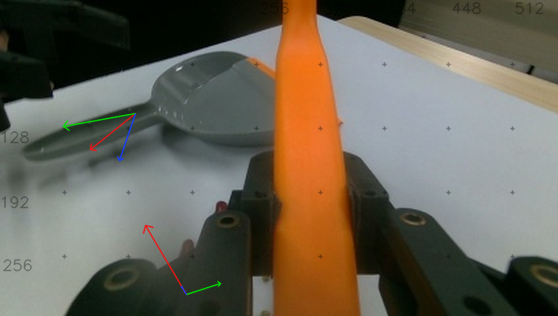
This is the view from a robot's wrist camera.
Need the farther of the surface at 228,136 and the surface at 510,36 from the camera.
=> The surface at 510,36
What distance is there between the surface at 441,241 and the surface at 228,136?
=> 198 millimeters
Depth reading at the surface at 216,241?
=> 62 millimeters
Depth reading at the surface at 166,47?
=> 690 millimeters
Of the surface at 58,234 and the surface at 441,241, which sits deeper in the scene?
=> The surface at 58,234
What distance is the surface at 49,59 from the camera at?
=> 221 millimeters
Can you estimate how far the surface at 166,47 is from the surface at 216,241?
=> 737 millimeters
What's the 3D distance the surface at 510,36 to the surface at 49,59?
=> 1461 millimeters
